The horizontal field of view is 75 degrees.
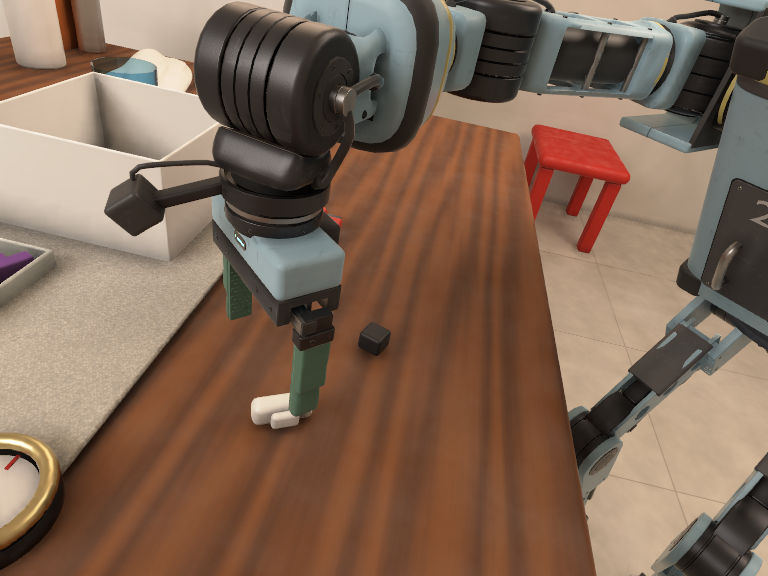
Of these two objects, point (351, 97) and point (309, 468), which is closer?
point (351, 97)

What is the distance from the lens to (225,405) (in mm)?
440

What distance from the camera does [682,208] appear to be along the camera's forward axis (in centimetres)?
273.6

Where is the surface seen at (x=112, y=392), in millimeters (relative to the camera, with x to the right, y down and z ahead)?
(-227, 87, 421)

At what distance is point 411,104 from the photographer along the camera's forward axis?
0.340 meters

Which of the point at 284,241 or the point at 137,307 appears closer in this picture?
the point at 284,241

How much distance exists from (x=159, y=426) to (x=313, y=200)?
242 mm

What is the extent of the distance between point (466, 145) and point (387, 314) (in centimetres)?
65.3

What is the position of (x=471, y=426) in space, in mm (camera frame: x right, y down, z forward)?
(81, 128, 467)

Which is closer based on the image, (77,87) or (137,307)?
(137,307)

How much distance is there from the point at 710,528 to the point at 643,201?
2.372 meters

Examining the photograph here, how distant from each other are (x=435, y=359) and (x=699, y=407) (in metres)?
1.525

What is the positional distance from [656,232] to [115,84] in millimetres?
2763

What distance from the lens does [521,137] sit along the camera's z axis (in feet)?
8.752

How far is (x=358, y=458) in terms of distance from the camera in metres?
0.419

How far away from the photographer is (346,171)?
886 mm

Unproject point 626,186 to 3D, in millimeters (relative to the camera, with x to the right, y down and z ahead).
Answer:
(1310, -548, 2720)

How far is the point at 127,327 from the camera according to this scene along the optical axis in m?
0.484

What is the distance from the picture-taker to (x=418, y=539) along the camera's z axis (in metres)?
0.372

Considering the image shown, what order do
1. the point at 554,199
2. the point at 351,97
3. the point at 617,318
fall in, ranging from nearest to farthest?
1. the point at 351,97
2. the point at 617,318
3. the point at 554,199

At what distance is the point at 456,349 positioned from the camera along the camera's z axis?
1.807ft

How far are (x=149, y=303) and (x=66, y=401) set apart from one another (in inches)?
5.28

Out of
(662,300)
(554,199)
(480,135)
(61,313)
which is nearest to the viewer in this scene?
(61,313)
